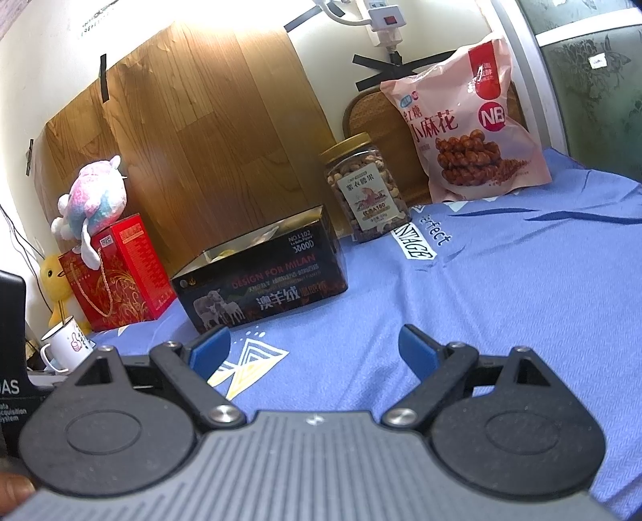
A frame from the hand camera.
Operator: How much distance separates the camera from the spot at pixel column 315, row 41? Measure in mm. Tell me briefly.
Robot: Looks like 430 millimetres.
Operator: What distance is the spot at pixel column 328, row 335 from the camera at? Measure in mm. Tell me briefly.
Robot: Estimated at 254 millimetres.
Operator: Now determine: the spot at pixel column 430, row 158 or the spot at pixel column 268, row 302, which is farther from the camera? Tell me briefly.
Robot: The spot at pixel column 430, row 158 is deeper.
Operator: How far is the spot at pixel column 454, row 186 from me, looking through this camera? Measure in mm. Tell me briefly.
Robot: Roughly 415 millimetres.
